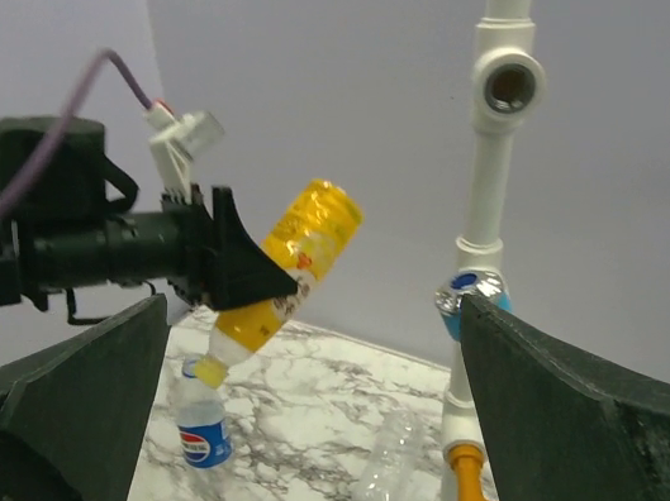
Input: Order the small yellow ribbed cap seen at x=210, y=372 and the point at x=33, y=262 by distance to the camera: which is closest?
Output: The point at x=33, y=262 is nearer the lens.
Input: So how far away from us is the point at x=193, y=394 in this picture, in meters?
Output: It's roughly 0.637 meters from the lens.
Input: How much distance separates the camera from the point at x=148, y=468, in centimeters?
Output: That's 74.9 centimeters.
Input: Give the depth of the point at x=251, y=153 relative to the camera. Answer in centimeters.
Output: About 94.8 centimeters from the camera.
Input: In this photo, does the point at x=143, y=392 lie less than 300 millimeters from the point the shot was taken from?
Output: yes
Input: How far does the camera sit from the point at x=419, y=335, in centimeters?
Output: Roughly 95.5 centimeters.
